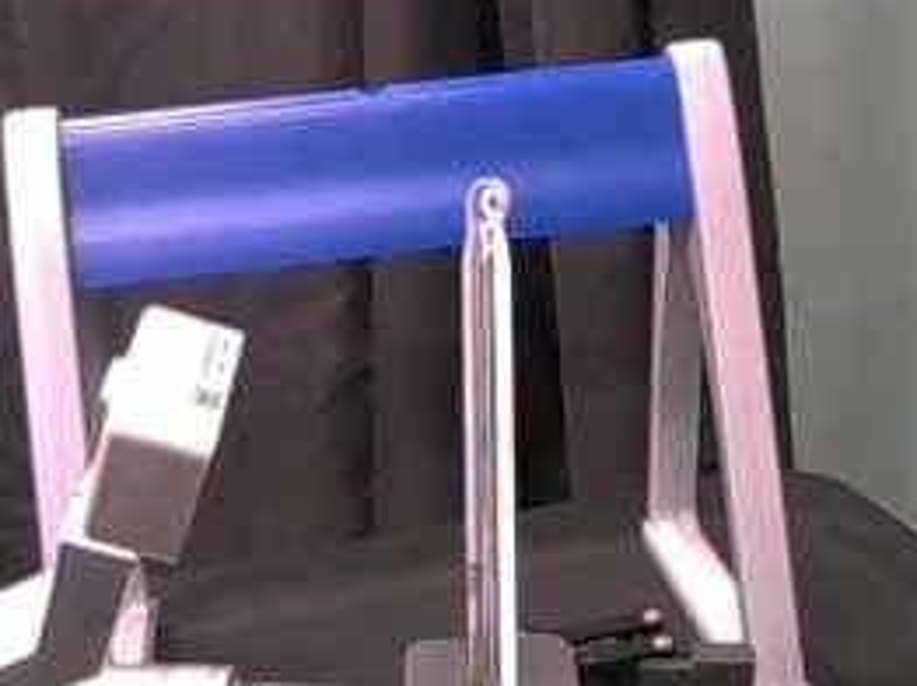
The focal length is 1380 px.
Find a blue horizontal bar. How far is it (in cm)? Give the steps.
Position in the image: (334, 176)
Endpoints: (67, 206), (679, 137)
Size in pixels = sqrt((679 - 67)^2 + (206 - 137)^2) = 616 px
Real size ≈ 25.5 cm
Distance = focal length * real size / size in pixels = 1380 * 25.5 / 616 = 57.1 cm
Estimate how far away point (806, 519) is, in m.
0.758
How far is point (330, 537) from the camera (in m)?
1.214
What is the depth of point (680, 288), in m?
0.638
